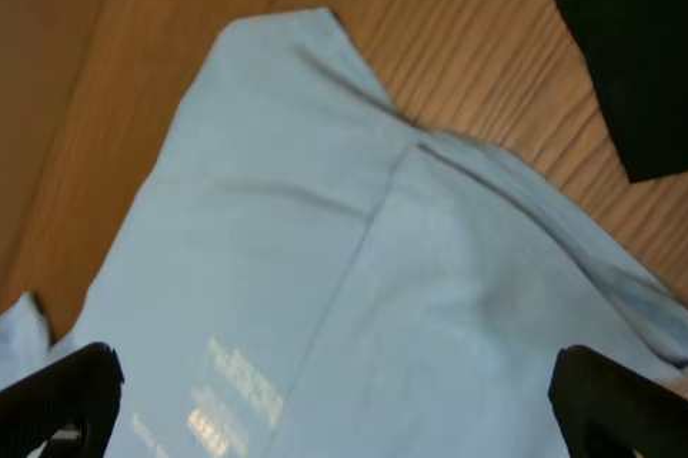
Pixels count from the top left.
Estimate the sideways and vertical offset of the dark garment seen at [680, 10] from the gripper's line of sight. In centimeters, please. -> 16.3 centimeters right / 6.2 centimeters up.
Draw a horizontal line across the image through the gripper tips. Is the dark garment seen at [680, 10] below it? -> No.
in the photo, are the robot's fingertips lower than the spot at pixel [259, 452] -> No.
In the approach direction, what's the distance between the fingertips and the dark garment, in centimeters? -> 16.5 centimeters.
